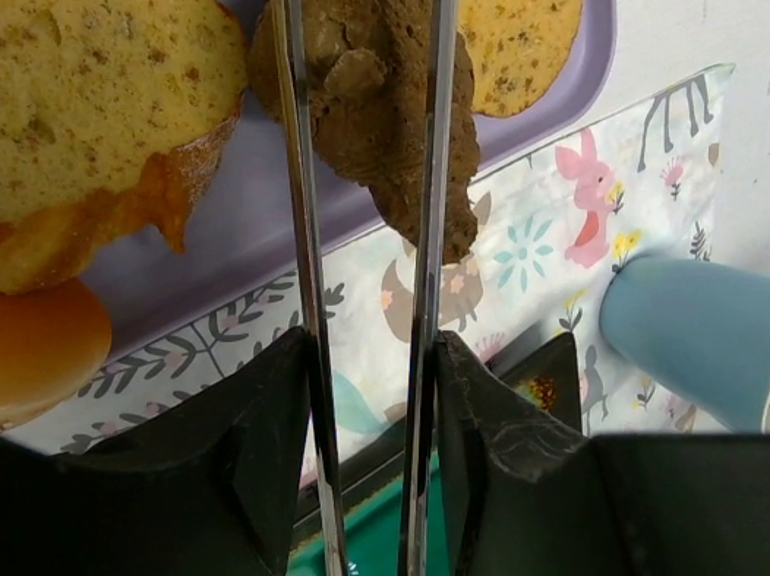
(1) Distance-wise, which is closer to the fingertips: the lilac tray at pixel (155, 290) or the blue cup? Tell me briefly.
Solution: That's the lilac tray.
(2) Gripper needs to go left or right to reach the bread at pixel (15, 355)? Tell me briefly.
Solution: Left, judging by the image.
